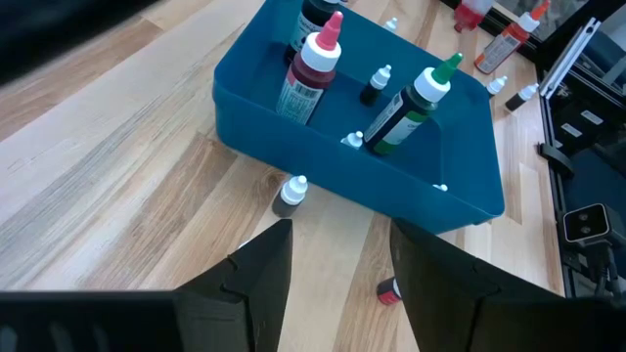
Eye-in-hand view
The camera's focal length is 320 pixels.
### Measure pixel 494,184 to the tiny bottle at 291,194, straight line. Roughly is fine.
Somewhere around 18 centimeters.

### Measure pixel 162,88 to the red cap at 327,33, straight line. Roughly is fine.
Somewhere around 16 centimeters.

### Measure pixel 277,54 to pixel 111,171, straight line. Roughly is fine.
Somewhere around 22 centimeters.

### Measure pixel 87,254 to pixel 382,87, straight line. Roughly is fine.
Somewhere around 31 centimeters.

### Depth to the red cap at 327,33, please. Roughly is fine.
22 centimeters, roughly.

### Is the distance from the camera to the tiny bottle at 291,194 smaller than the distance from the camera to pixel 277,54?
Yes.

